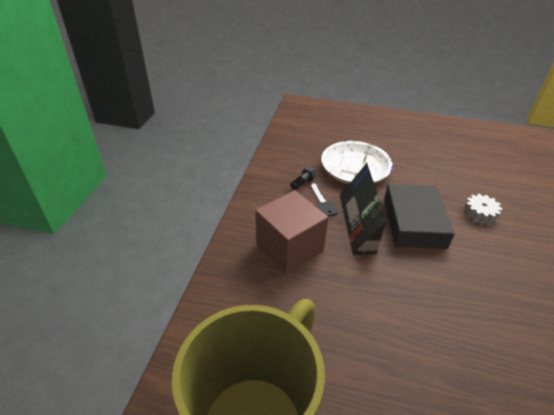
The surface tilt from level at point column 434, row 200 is 0 deg.
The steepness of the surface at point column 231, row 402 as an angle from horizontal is 0 deg.
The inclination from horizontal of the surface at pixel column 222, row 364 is 86 deg.
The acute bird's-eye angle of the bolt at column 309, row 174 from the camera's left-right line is 51 deg.
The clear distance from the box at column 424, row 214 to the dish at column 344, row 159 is 2 centimeters.
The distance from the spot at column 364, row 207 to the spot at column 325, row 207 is 5 centimeters.
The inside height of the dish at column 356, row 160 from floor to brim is 1 centimeter.
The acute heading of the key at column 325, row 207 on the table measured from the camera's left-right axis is 73 deg.
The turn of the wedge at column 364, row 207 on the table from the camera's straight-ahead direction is 3 deg.
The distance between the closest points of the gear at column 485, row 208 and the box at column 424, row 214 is 3 centimeters.
